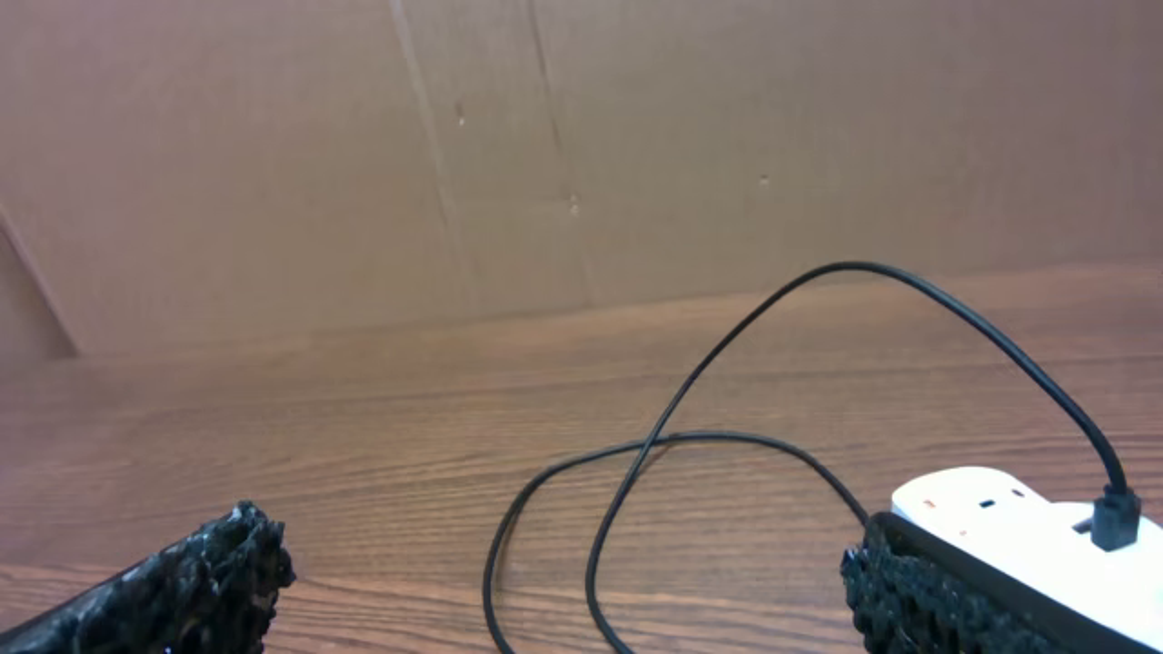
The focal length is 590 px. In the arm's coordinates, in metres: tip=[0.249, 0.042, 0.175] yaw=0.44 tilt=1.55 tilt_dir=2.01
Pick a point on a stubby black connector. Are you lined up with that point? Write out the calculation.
Stubby black connector: pixel (1120, 505)
Going straight down, the gripper lands: below the picture
Error right in the picture: about 0.185 m
Error up in the picture: about 0.101 m
Picture right, in the arm's axes = (cos(yaw), sin(yaw)) = (cos(0.44), sin(0.44)) = (0.905, 0.426)
Picture up, in the arm's axes = (-sin(yaw), cos(yaw)) = (-0.426, 0.905)
Move = error right * picture right + error up * picture up = 0.185 * (0.905, 0.426) + 0.101 * (-0.426, 0.905) = (0.124, 0.170) m
Goal = tip + move = (0.249, 0.042) + (0.124, 0.170) = (0.373, 0.212) m
Length of the move = sqrt(0.124^2 + 0.170^2) = 0.210 m
Lined up (within 0.02 m)? 0.210 >= 0.02, so no
